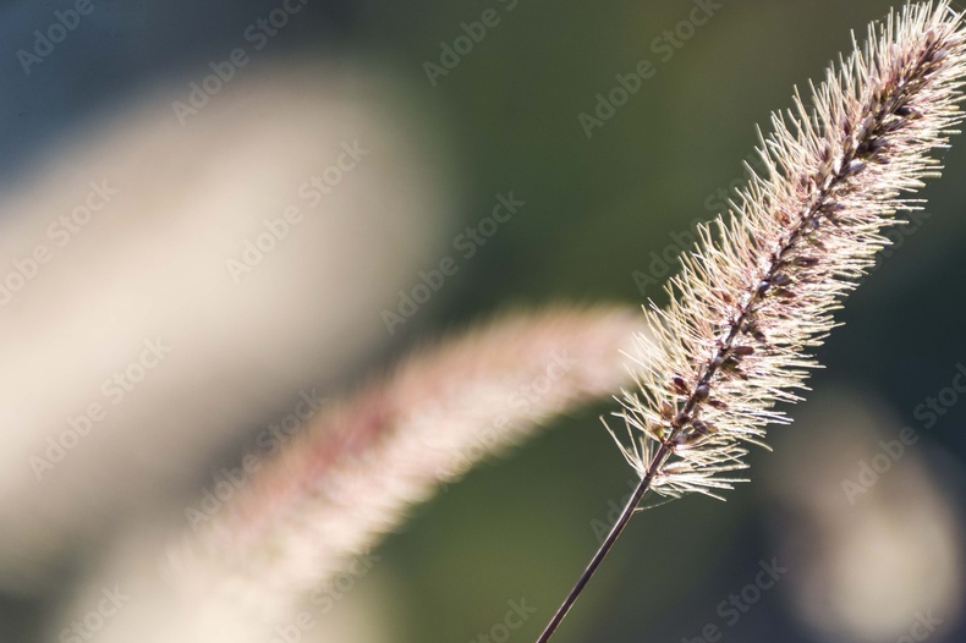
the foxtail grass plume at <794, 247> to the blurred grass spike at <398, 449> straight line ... 5.6 cm.
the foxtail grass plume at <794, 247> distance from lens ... 10.9 cm.
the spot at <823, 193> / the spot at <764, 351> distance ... 1.9 cm.
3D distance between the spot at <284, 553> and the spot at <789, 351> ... 6.2 cm.
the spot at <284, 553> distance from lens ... 11.5 cm.
